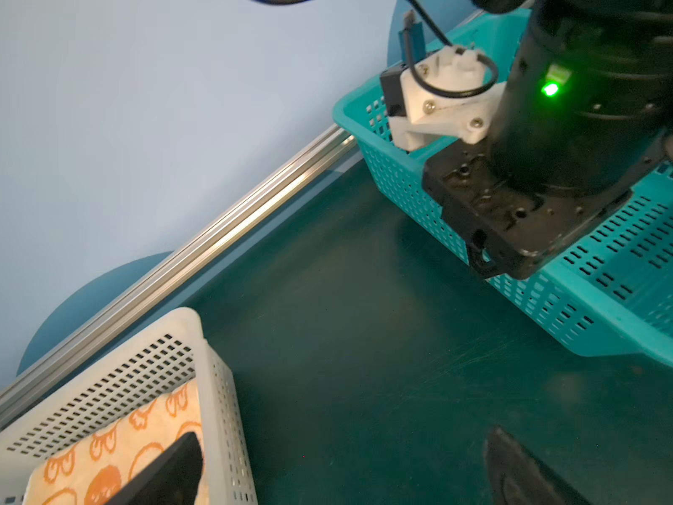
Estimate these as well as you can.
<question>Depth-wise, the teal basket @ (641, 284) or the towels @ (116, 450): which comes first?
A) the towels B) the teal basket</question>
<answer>B</answer>
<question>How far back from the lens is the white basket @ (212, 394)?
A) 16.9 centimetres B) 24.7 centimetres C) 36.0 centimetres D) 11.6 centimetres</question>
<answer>B</answer>
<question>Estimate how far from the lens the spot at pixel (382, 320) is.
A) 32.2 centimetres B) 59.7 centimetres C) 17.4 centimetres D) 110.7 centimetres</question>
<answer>A</answer>
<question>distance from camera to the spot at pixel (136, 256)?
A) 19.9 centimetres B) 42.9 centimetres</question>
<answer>B</answer>
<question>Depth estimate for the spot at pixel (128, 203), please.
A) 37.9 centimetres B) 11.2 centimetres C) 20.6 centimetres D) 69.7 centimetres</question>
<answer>A</answer>
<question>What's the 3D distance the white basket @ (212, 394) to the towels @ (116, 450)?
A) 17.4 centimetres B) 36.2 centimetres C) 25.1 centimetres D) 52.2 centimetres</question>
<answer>A</answer>
